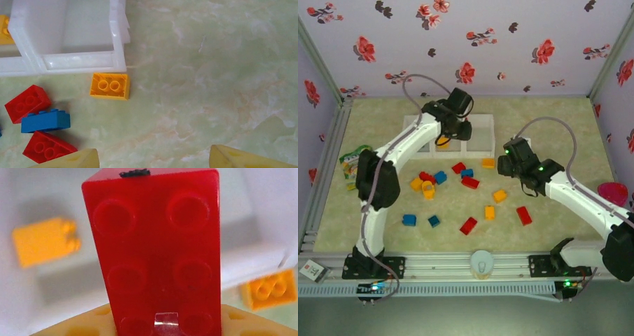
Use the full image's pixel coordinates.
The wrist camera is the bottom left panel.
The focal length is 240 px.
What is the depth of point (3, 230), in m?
0.187
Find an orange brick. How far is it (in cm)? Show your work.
Location: (44, 241)
Opposite edges: (41, 222), (52, 260)
Apparent size = √((52 - 41)² + (260 - 222)²) = 40 px
Real size ≈ 3.1 cm
Depth = focal length × real size / apparent size = 240 × 3.1 / 40 = 18.6 cm
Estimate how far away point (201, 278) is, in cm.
6.2
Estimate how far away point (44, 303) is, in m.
0.216
